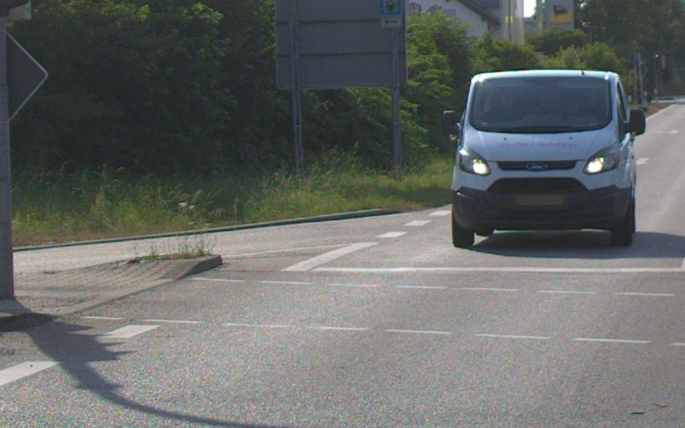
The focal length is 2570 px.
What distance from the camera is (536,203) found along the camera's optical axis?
2756 centimetres

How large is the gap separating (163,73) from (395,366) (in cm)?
2977

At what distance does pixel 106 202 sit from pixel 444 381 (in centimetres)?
2308

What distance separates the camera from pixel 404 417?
503 inches

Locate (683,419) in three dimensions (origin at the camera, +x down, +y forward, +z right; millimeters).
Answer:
(1005, 12707, 1681)

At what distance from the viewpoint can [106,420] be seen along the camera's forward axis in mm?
12837

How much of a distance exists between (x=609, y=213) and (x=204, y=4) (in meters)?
19.1

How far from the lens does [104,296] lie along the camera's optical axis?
21.3m

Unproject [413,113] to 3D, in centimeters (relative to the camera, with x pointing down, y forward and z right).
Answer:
(-222, 5706, 158)

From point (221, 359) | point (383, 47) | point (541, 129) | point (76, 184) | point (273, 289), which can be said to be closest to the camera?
point (221, 359)

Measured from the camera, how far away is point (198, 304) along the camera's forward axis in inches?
804

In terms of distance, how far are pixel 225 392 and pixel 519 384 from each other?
5.43ft

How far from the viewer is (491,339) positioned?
56.1ft

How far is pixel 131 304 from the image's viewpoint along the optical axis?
67.4 feet

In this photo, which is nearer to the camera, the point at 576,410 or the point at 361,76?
the point at 576,410

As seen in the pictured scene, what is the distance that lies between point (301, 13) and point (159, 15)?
20.7ft

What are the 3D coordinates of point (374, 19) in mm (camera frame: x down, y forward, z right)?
(-3622, 48059, 598)

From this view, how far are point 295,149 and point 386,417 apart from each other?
134 ft

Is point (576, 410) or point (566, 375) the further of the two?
point (566, 375)

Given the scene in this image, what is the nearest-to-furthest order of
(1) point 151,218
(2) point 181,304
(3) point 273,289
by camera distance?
(2) point 181,304, (3) point 273,289, (1) point 151,218

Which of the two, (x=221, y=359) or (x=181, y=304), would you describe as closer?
(x=221, y=359)

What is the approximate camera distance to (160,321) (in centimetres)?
1878

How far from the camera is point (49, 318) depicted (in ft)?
60.1
